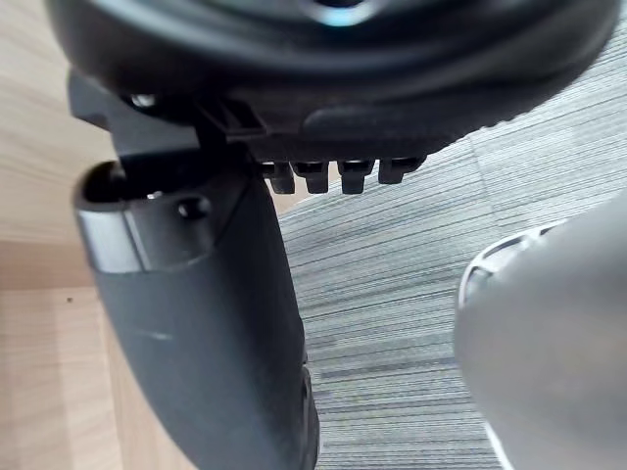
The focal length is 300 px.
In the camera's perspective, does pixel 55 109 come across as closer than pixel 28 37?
No

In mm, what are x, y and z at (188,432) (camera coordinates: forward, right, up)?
(65, -29, -42)

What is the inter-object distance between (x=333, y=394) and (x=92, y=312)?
614 mm

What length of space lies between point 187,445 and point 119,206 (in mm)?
57

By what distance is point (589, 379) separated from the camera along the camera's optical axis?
0.429ft

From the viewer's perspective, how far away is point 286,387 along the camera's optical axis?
7.1 centimetres

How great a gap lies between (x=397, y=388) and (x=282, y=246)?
57.3 centimetres

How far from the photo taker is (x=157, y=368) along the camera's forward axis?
0.06 meters

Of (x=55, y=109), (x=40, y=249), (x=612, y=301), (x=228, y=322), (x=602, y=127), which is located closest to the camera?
(x=228, y=322)

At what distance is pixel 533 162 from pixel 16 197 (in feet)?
2.21

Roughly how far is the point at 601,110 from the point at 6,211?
0.78 m

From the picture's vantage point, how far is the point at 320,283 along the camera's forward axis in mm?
617

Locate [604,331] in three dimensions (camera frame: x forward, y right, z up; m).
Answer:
(0.133, 0.129, -0.042)

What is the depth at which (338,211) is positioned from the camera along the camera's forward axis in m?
0.61

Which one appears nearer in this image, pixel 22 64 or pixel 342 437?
pixel 22 64

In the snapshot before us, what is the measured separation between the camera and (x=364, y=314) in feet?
1.92

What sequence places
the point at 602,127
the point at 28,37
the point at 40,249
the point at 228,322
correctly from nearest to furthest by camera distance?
1. the point at 228,322
2. the point at 28,37
3. the point at 40,249
4. the point at 602,127

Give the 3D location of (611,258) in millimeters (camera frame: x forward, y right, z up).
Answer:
(153, 151, -10)

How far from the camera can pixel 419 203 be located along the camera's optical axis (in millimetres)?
550

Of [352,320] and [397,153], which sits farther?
[352,320]

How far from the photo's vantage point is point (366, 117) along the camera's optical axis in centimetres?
5.4

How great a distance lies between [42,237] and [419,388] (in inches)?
24.12

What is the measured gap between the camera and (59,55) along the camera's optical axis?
178 mm
